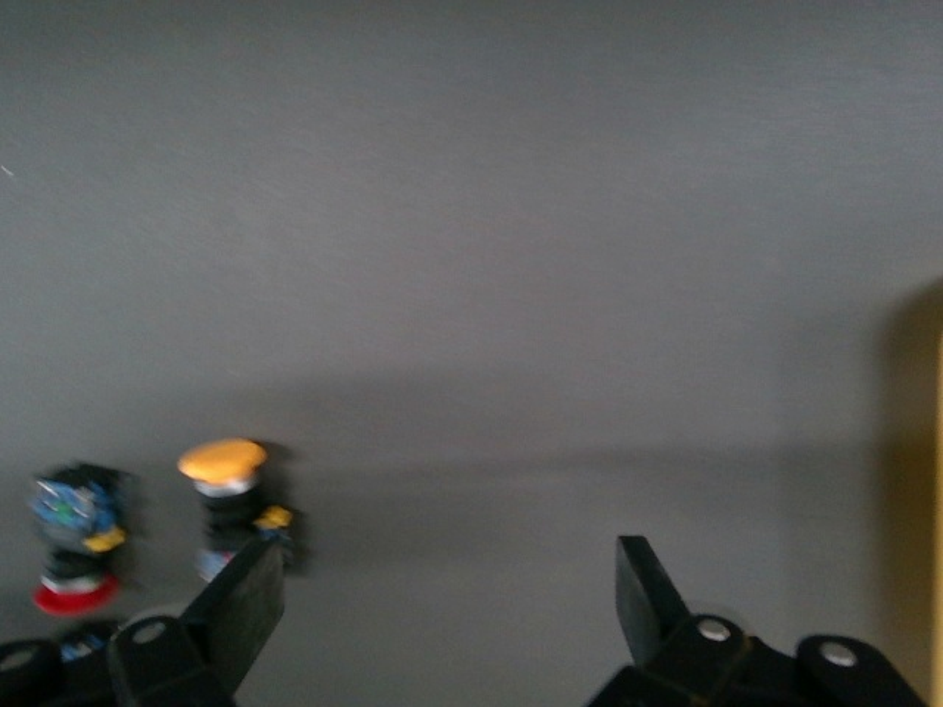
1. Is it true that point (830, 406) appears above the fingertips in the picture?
Yes.
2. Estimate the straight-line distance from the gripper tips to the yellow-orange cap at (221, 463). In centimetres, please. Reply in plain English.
Measured from the fingertips, the yellow-orange cap at (221, 463) is 18.1 centimetres away.
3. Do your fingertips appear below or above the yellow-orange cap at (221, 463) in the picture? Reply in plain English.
The fingertips appear below the yellow-orange cap at (221, 463) in the picture.
